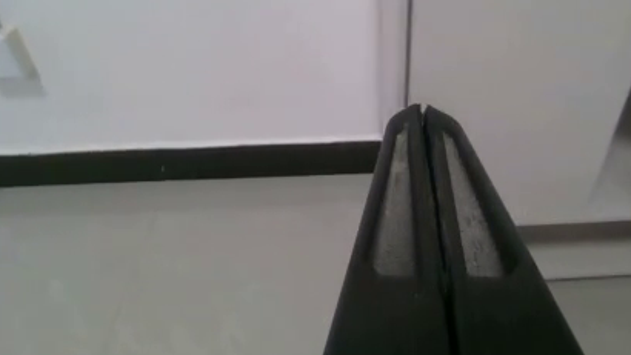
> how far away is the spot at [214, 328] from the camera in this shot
Around 25.7 in
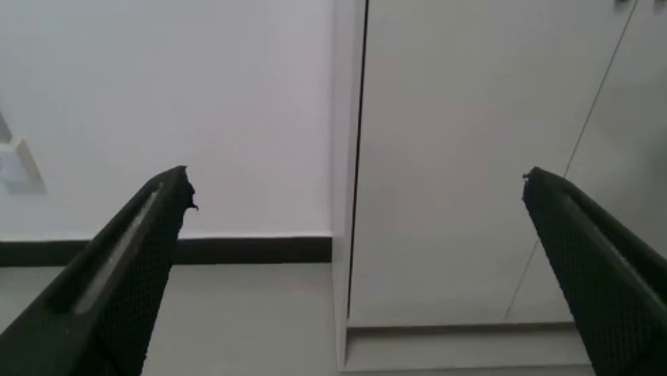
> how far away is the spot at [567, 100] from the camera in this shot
Around 16.1 in
